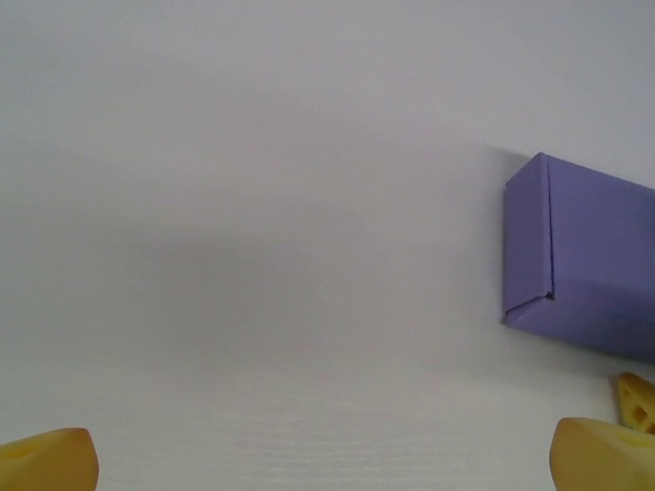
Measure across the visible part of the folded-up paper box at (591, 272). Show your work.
True size ≈ 11.4 cm
Opposite edges: (591, 348), (593, 171)
Size in the image = √((593 − 591)² + (348 − 171)²) = 177 px
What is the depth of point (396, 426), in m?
0.258
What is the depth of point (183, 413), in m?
0.231
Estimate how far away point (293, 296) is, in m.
0.267
